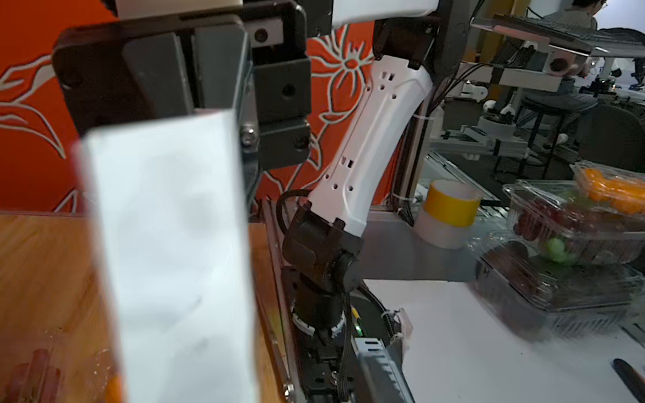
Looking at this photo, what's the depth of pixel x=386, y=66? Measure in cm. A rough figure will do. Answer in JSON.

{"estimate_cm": 42}

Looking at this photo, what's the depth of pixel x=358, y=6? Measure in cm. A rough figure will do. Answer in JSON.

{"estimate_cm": 29}

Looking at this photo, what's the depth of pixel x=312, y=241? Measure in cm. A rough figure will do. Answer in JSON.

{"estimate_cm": 43}

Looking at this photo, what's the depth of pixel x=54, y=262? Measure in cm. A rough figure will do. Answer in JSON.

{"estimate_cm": 47}

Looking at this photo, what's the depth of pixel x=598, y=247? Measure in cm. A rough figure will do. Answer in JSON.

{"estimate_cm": 57}

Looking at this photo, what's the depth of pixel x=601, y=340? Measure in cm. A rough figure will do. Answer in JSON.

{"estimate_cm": 61}

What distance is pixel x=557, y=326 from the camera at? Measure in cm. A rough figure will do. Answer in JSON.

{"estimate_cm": 56}

